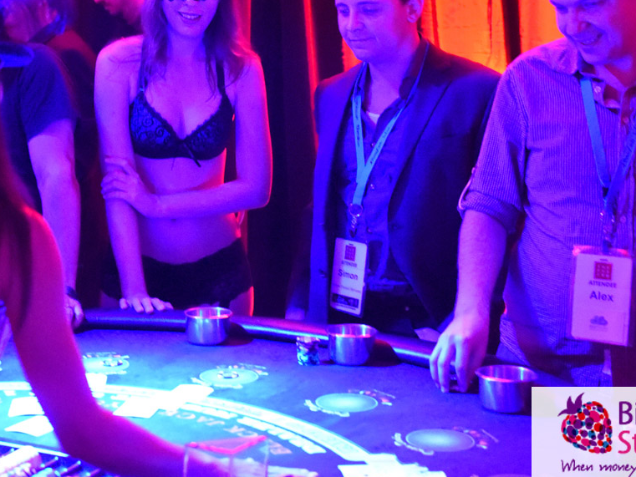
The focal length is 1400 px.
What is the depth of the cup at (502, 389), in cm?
236.5
